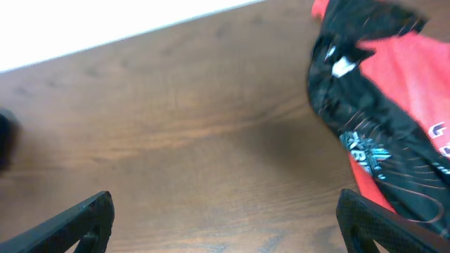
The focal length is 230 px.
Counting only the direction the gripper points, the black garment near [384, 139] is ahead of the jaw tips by 21.7cm.
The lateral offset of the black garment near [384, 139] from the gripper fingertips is 23.1cm right.
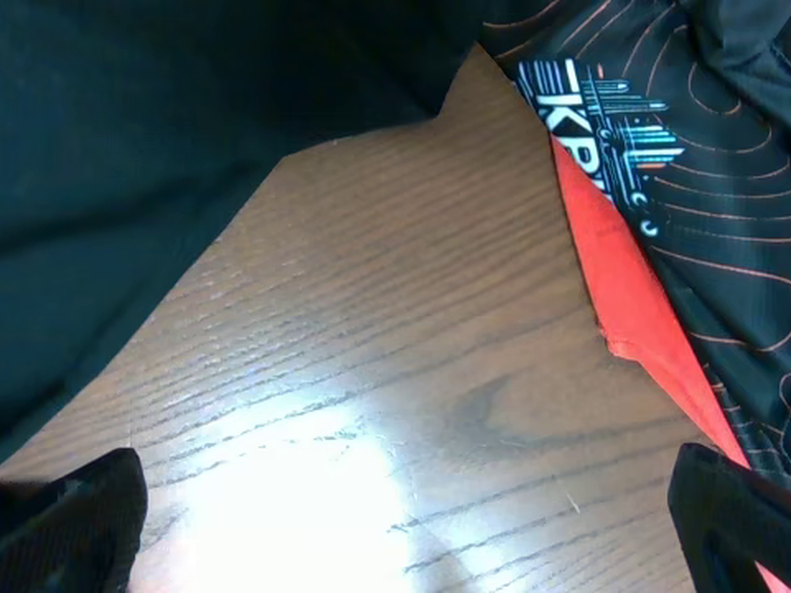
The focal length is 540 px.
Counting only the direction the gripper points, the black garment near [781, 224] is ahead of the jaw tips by 12.6cm.
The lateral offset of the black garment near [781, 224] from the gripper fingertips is 14.5cm right.
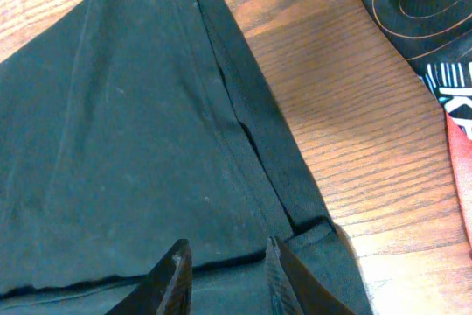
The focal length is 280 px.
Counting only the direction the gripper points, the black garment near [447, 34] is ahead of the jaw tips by 9.3cm.
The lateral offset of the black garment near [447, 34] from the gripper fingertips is 11.8cm right.
